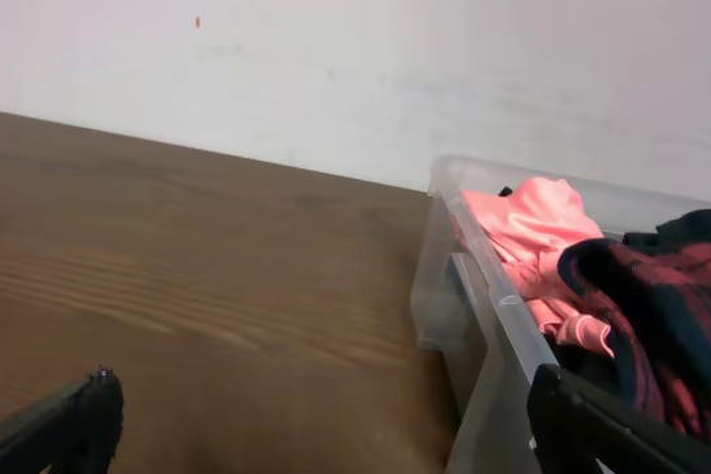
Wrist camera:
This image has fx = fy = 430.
In this image, the pink cloth @ x=533, y=221 sits on the gripper's right.
The pink cloth @ x=533, y=221 has a depth from the camera of 286mm.
I need to move sideways to line up with the plaid garment @ x=660, y=294, and the move is 156mm to the right.
